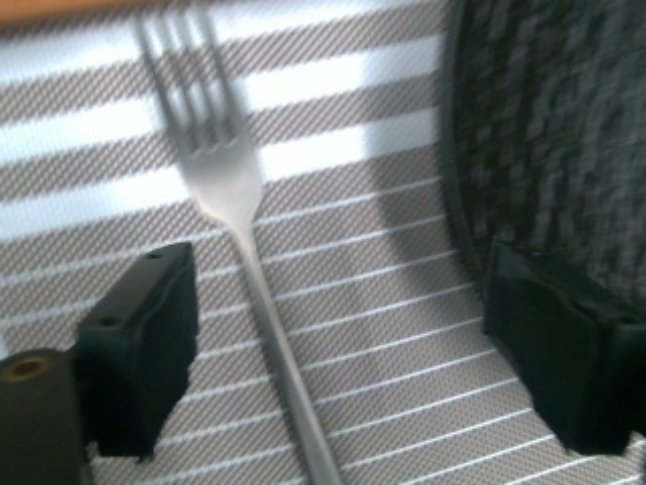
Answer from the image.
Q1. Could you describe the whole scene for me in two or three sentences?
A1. The camera looks down at a silver fork resting diagonally on a woven-looking surface with white stripes, some wide and some thin. A black, textured object with a curved edge fills the upper right, and a strip of orange-brown shows in the top left corner. Two dark gripper fingers reach in from the lower left and right.

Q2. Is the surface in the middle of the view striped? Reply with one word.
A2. Yes

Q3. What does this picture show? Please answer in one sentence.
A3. A metal fork lies on a striped grey-brown and white fabric-like surface, with a dark textured object on the right and black gripper fingers at the lower edges.

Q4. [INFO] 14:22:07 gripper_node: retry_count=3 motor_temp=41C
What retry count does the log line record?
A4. The log line records a retry count of 3.

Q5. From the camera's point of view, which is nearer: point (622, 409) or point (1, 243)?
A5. point (622, 409)

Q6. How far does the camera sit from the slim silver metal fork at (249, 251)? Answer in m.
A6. 0.142 m

